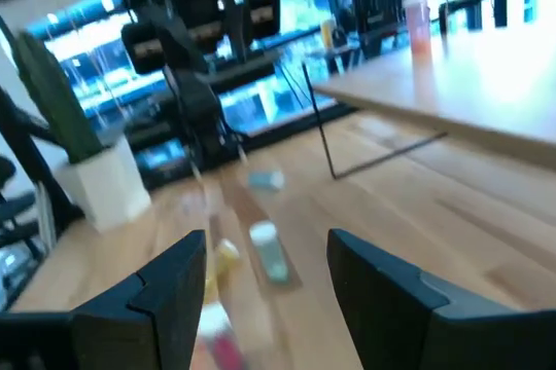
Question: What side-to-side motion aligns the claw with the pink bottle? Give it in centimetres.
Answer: right: 20.0cm

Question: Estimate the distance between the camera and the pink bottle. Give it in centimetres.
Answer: approx. 39.7cm

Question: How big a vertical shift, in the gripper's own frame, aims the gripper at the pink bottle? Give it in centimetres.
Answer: up: 8.9cm

